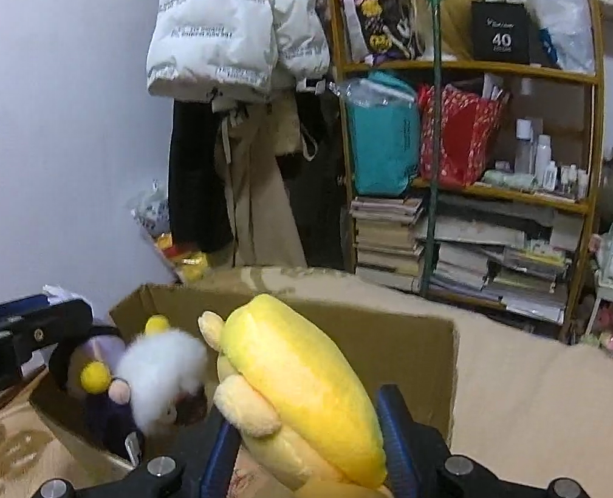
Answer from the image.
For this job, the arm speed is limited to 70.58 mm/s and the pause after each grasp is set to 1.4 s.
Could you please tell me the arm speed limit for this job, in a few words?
70.58 mm/s
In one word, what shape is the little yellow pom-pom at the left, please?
Round
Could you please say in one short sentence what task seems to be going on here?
A gripper seems to be moving a yellow plush toy into or out of a cardboard box.
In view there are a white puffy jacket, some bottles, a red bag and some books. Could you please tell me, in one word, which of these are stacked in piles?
Books
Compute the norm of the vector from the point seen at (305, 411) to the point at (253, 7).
Approximately 88.9cm
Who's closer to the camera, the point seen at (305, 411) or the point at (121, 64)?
The point seen at (305, 411)
